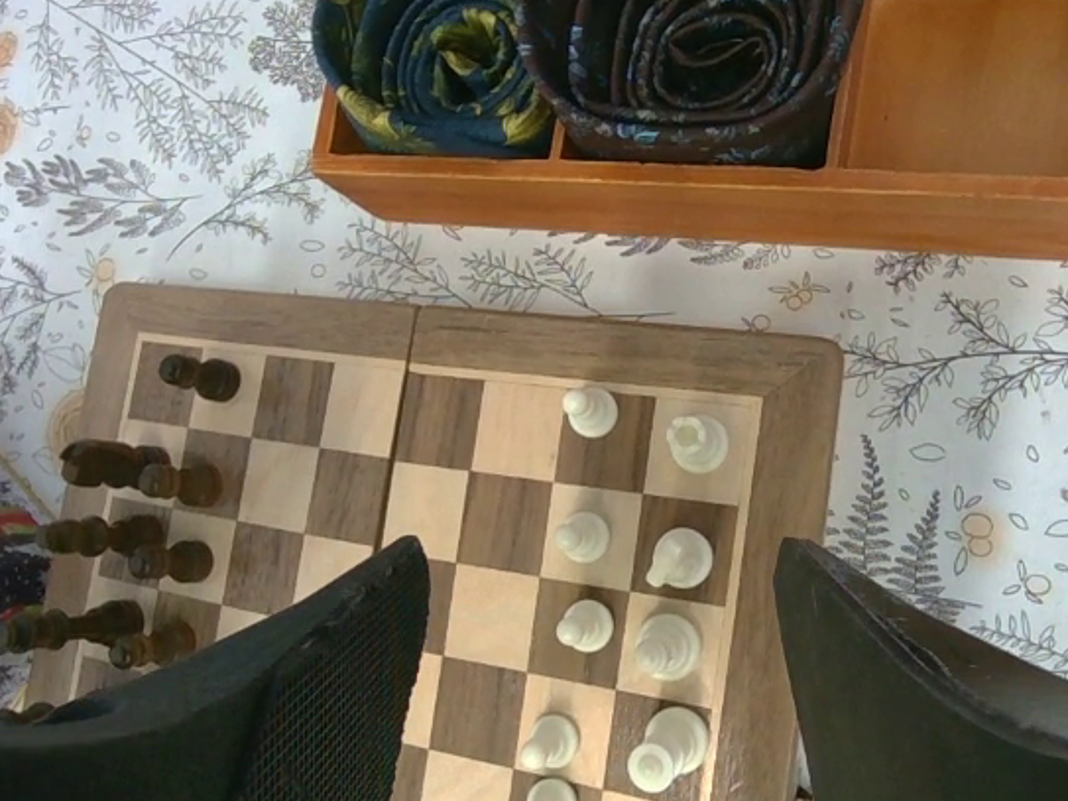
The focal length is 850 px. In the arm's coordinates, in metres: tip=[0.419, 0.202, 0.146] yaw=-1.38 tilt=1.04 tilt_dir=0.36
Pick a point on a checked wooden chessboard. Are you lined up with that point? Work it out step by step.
Checked wooden chessboard: at (388, 435)
Going straight down, the gripper lands at: (711, 565)
Gap right in the image ~ -0.111 m
Gap up in the image ~ 0.045 m
Image right, in the arm's axes = (cos(yaw), sin(yaw)) = (cos(-1.38), sin(-1.38)) = (0.190, -0.982)
Image up, in the arm's axes = (-sin(yaw), cos(yaw)) = (0.982, 0.190)
Move = gap right * image right + gap up * image up = -0.111 * (0.190, -0.982) + 0.045 * (0.982, 0.190) = (0.023, 0.118) m
Goal = tip + move = (0.419, 0.202) + (0.023, 0.118) = (0.442, 0.320) m
Length of the move = sqrt(0.023**2 + 0.118**2) = 0.120 m
Lined up (within 0.02 m)? 0.120 >= 0.02, so no
